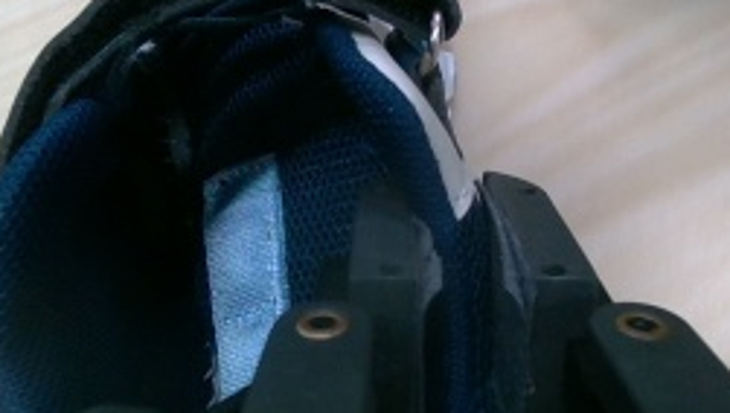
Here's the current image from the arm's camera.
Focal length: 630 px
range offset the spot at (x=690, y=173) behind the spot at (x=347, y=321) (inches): 3.9
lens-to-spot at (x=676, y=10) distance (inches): 7.4
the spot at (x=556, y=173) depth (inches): 6.9
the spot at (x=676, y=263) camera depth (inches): 6.5
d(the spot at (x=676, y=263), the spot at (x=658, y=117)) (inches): 1.7
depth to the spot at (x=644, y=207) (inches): 6.7
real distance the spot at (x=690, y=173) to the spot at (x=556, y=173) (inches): 1.5
